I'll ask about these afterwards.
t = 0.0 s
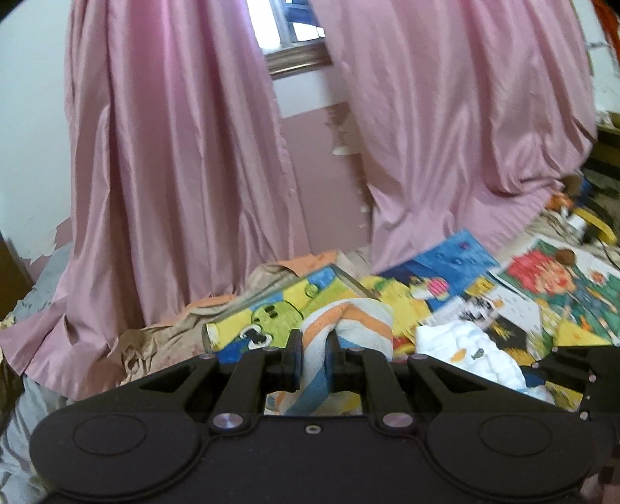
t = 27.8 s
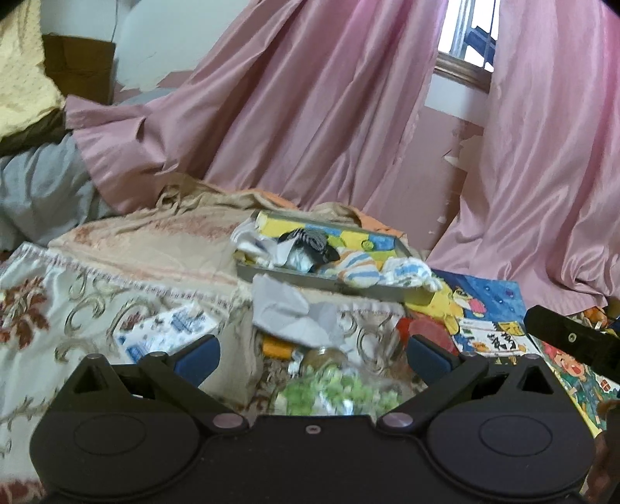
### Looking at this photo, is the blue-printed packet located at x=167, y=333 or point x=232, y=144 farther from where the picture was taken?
Point x=232, y=144.

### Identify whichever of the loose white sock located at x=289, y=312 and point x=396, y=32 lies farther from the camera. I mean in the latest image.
Point x=396, y=32.

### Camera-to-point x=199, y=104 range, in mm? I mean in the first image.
Roughly 528 mm.

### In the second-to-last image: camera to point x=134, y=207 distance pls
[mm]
Roughly 549 mm.

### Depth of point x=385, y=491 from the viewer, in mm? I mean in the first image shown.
Roughly 39 mm.

